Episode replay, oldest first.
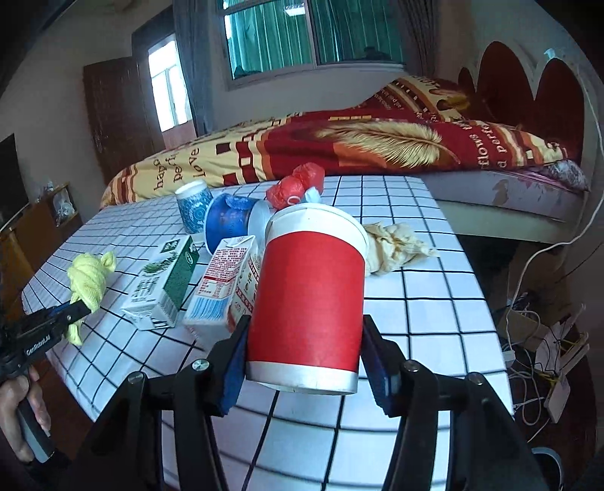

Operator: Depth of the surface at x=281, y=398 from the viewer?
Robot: 5.5 inches.
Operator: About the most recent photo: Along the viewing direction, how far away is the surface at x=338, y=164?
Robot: 18.5 inches.
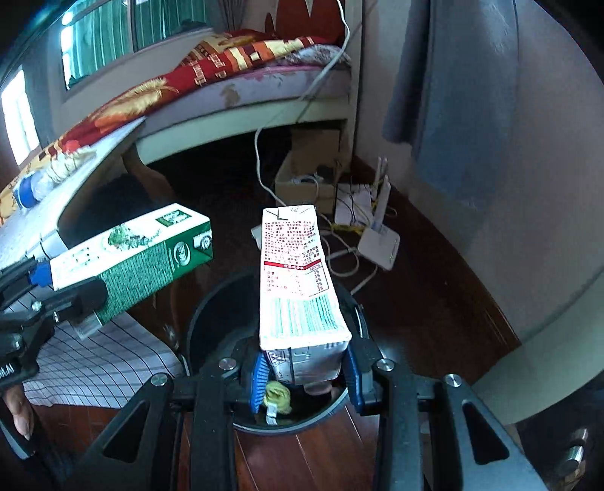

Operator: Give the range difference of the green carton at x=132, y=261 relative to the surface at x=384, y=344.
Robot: -14.9 inches.
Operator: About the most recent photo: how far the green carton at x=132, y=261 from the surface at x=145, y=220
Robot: 2.0 inches.
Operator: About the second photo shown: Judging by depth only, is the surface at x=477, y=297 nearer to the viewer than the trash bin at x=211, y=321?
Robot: No.
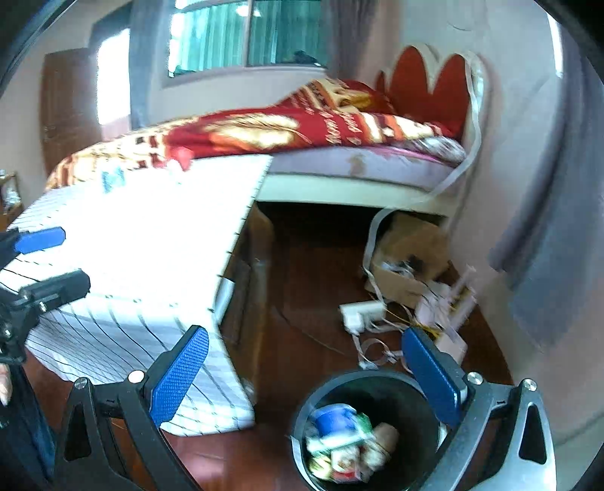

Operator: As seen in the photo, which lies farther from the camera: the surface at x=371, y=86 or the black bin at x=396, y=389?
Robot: The surface at x=371, y=86.
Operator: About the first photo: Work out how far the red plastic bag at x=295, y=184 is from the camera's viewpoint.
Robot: 13.4 inches.
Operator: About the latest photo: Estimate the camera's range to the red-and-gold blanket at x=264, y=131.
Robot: 23.5 inches.
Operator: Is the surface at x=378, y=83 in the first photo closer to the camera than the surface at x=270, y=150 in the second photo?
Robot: No.
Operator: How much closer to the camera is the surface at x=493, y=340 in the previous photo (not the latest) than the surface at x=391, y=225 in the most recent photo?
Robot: 17.9 inches.
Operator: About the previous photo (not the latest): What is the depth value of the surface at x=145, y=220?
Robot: 5.9 inches.
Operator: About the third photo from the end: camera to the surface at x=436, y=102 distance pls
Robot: 33.8 inches.
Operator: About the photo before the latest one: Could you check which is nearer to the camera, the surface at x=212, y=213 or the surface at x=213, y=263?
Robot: The surface at x=213, y=263.
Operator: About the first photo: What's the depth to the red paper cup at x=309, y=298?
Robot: 3.6 inches.
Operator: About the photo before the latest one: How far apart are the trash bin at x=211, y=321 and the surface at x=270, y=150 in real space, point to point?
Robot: 36.1 inches.
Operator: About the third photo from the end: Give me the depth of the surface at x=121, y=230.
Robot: 18.0 inches.
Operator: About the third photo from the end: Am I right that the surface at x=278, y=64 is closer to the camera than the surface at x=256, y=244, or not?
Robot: No.
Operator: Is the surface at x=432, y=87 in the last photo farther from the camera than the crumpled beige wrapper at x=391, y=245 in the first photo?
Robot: Yes.
